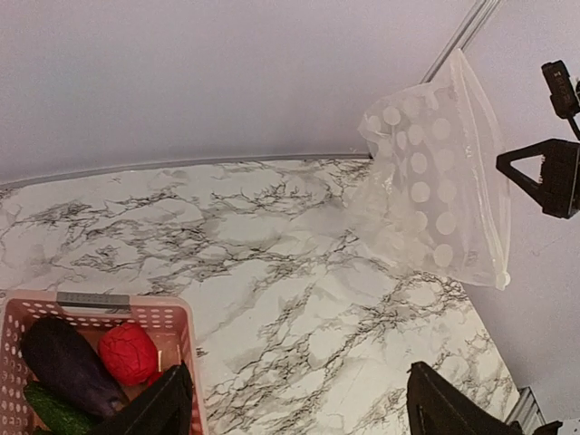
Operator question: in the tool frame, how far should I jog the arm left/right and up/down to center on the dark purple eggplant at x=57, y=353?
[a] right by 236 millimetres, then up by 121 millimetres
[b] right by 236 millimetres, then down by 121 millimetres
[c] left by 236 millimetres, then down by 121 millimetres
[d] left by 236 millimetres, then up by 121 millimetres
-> c
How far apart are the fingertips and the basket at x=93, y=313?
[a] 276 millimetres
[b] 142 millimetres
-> a
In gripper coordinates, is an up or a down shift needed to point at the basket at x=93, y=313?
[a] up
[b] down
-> b
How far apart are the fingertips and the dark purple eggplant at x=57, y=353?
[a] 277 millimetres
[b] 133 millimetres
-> a
